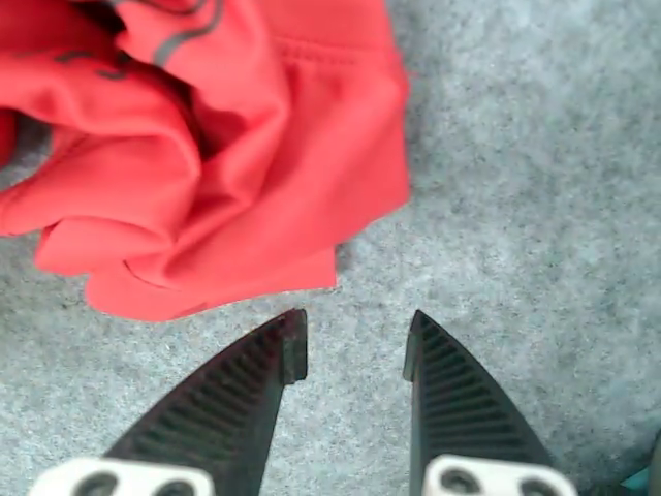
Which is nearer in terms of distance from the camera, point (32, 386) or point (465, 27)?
point (465, 27)

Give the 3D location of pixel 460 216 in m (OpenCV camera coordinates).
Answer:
(0.044, -0.012, 0.170)

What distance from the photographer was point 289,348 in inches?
4.74

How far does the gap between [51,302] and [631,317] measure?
236mm

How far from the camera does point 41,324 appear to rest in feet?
0.648

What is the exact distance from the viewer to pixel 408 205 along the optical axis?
168 mm

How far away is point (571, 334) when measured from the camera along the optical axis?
0.193 meters

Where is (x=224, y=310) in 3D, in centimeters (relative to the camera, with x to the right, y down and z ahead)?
(-4.8, 2.6, 19.2)

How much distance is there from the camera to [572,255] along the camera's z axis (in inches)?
6.93

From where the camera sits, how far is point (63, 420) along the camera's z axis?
22.4 centimetres

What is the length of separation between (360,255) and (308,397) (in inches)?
3.05

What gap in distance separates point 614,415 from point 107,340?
229mm

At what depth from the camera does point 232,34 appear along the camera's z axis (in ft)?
0.395

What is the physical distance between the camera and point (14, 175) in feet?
0.545

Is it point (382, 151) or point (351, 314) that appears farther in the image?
point (351, 314)

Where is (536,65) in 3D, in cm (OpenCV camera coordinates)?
(6.1, -5.7, 14.6)

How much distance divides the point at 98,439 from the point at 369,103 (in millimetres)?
210

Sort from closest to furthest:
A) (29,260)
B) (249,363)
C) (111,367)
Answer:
(249,363) < (29,260) < (111,367)

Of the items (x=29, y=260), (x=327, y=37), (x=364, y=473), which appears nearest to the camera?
(x=327, y=37)

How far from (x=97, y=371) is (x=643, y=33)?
0.244 m

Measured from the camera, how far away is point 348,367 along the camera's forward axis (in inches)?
8.06
